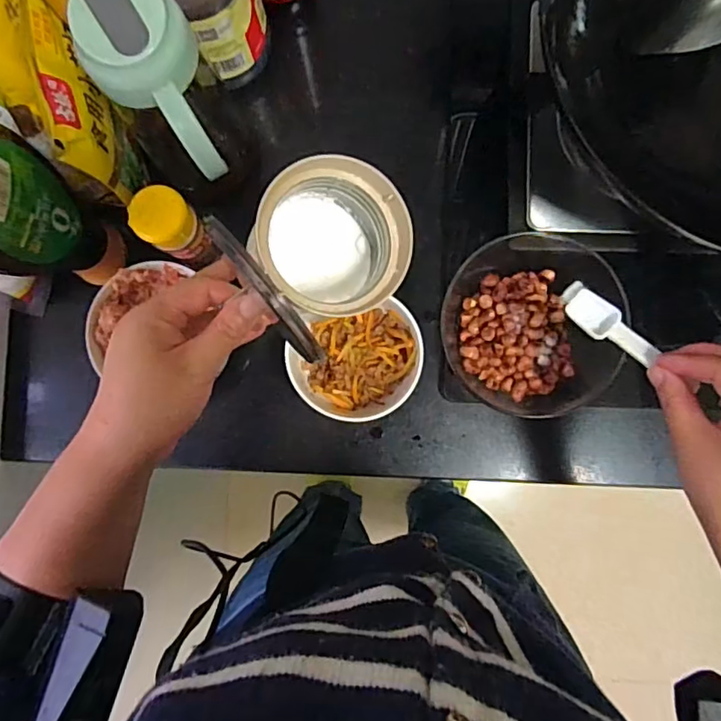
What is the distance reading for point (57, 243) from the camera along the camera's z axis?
0.410 metres

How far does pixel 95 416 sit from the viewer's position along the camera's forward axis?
28.6cm

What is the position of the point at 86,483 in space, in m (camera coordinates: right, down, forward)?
(-0.134, 0.060, 0.277)

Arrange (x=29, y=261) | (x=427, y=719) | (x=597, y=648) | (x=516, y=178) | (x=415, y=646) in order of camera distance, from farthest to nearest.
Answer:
(x=597, y=648) > (x=516, y=178) > (x=29, y=261) > (x=415, y=646) > (x=427, y=719)

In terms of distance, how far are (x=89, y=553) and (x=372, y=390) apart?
9.80 inches

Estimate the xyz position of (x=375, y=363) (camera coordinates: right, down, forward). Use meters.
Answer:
(0.012, 0.002, 0.469)

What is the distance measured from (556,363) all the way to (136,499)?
0.317 meters

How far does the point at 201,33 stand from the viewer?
0.417 metres

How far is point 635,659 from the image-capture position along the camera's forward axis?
46.14 inches

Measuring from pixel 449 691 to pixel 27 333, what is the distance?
1.615ft

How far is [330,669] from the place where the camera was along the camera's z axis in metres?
0.208

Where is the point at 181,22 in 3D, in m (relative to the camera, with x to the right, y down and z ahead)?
(-0.106, -0.200, 0.334)

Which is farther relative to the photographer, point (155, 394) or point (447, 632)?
point (155, 394)

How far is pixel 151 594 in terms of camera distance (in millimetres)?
1262

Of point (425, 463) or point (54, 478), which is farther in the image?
point (425, 463)

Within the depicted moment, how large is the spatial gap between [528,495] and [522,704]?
117.9 centimetres

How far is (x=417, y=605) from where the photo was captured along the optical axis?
0.267 meters

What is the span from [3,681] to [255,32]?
0.466 metres

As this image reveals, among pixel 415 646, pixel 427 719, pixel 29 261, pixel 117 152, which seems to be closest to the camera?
pixel 427 719

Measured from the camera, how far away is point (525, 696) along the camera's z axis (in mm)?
215

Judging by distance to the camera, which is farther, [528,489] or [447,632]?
[528,489]

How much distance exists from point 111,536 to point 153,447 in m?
0.055

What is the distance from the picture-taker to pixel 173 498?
1.272 m
